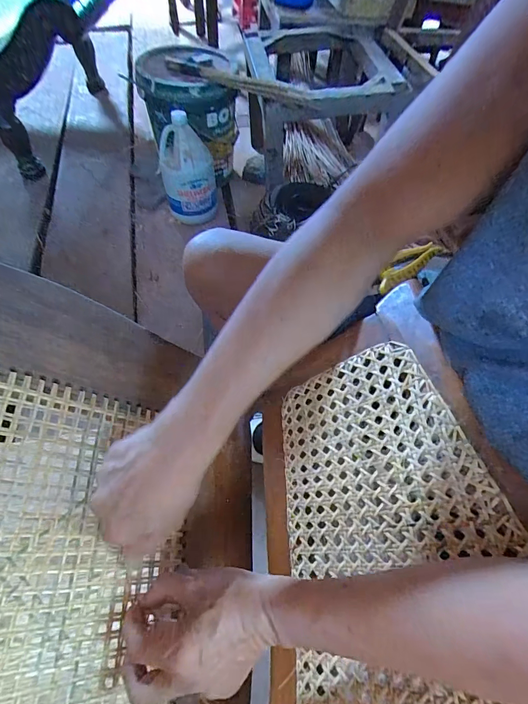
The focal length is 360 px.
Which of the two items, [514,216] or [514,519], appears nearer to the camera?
[514,216]

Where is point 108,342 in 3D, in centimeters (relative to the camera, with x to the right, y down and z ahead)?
(-17.5, -1.1, 41.0)

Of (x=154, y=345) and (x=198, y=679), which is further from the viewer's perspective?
(x=154, y=345)

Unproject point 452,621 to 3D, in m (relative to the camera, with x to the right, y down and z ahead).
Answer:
(0.119, 0.170, 0.230)

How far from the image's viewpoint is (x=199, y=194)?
3.530 feet

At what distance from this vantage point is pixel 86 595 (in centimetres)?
30.9

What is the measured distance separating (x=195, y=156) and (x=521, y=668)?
3.669 feet

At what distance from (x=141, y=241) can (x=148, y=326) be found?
0.940ft

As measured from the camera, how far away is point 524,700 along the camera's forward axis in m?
0.200

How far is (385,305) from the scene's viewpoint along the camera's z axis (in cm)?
42.4

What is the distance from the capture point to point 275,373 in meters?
0.299

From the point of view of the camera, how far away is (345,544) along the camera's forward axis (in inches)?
14.00

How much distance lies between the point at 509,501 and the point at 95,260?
1.129m

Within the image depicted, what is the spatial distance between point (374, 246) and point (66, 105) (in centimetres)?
177.1

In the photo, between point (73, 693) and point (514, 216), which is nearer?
point (514, 216)

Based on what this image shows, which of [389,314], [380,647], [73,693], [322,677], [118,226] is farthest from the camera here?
[118,226]

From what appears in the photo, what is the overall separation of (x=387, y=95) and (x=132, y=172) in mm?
891

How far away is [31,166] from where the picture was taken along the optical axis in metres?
1.194

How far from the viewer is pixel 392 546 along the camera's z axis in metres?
0.328

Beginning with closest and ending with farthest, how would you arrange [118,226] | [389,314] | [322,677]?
[322,677], [389,314], [118,226]

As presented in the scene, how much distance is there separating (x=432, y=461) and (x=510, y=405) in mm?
84

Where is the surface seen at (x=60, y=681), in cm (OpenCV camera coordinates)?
(-15.4, 24.9, 27.6)

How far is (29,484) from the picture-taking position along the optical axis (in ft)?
1.002
